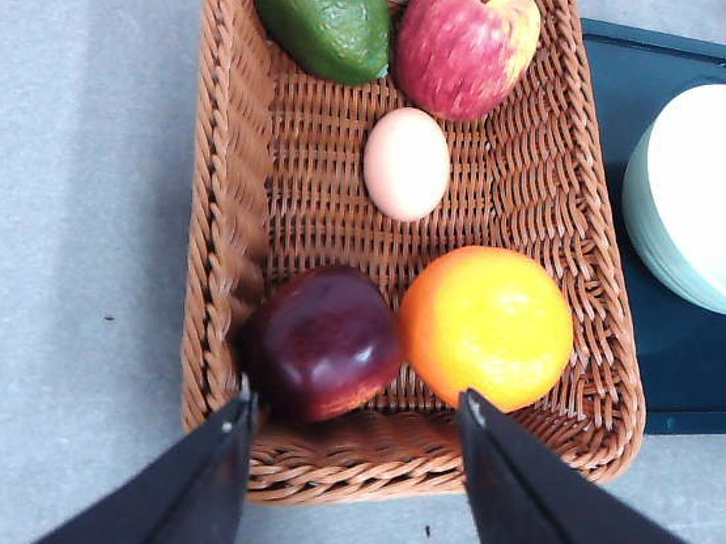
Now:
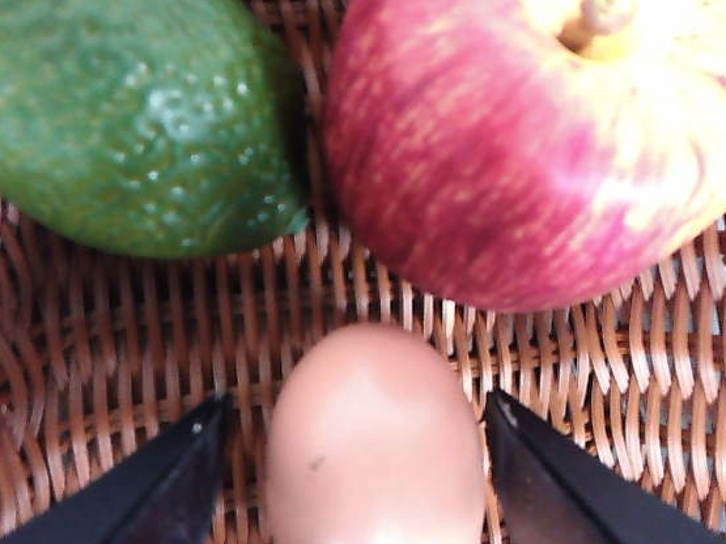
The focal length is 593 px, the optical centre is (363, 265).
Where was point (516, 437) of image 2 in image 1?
on the gripper
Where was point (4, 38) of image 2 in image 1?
out of view
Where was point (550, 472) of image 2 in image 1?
on the gripper
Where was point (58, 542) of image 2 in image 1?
on the gripper
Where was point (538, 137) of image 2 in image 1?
[469, 12]
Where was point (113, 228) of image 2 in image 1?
[337, 43]
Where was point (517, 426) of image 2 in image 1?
on the gripper
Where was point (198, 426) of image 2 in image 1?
on the gripper
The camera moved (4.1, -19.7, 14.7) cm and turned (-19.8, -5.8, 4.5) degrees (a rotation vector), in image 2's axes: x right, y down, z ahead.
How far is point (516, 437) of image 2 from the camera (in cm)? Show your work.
Match in image 1: it moves with the camera, so can't triangulate
Depth by eye ≈ 10.4 cm
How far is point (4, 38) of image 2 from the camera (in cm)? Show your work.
Match in image 1: out of view, so can't triangulate
Depth by eye ≈ 7.8 cm
